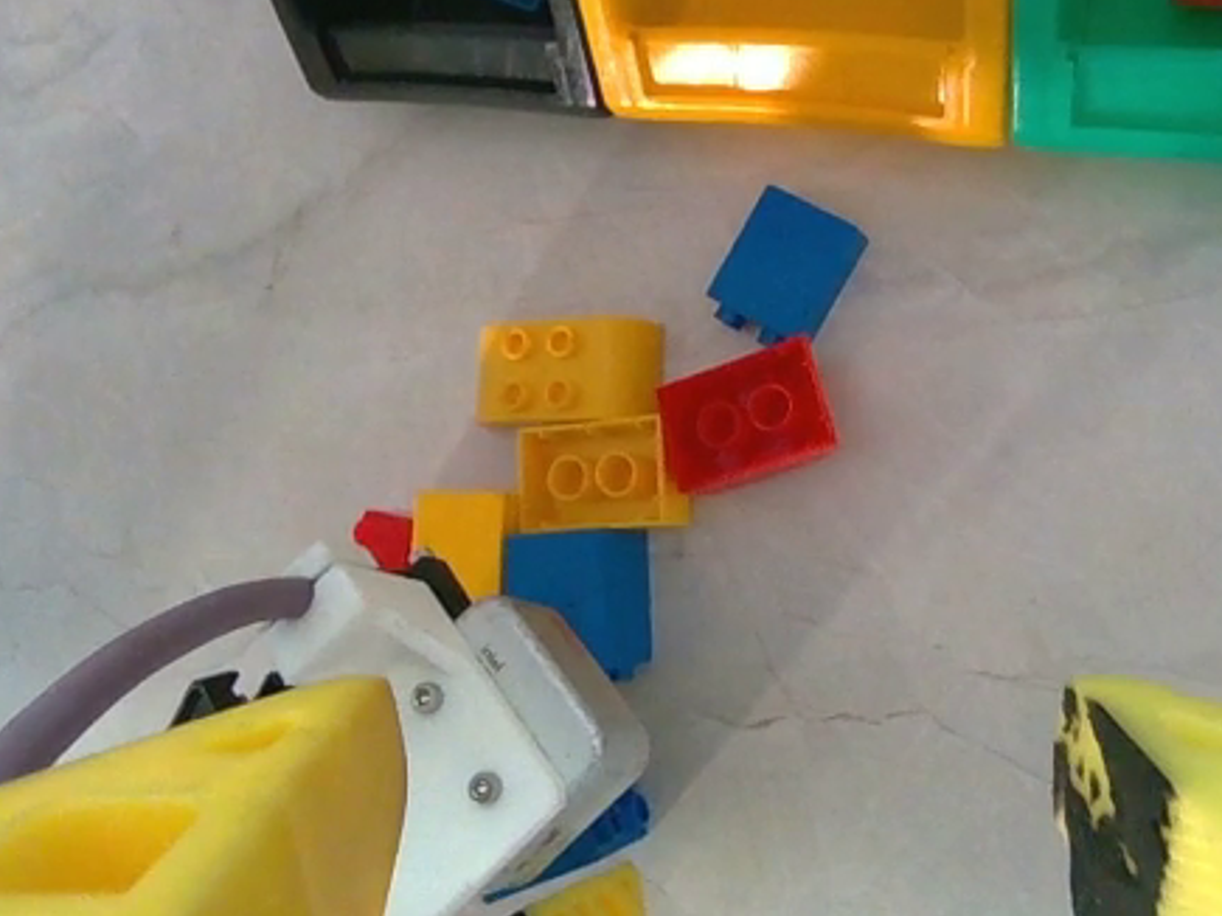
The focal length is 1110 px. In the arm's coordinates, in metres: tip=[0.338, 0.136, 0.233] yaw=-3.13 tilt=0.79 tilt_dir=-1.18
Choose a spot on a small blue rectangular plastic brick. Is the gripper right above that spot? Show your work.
Small blue rectangular plastic brick: at (782, 279)
Where the gripper would land: (1015, 646)
Error right in the image: about -0.056 m
Error up in the image: about 0.103 m
Image right, in the arm's axes = (cos(yaw), sin(yaw)) = (cos(-3.13), sin(-3.13)) = (-1.000, -0.012)
Image up, in the arm's axes = (-sin(yaw), cos(yaw)) = (0.012, -1.000)
Move = error right * image right + error up * image up = -0.056 * (-1.000, -0.012) + 0.103 * (0.012, -1.000) = (0.057, -0.102) m
Target = tip + move = (0.338, 0.136) + (0.057, -0.102) = (0.395, 0.034) m
Length of the move = sqrt(0.057^2 + (-0.102)^2) = 0.117 m
Lined up (within 0.02 m)? 0.117 >= 0.02, so no
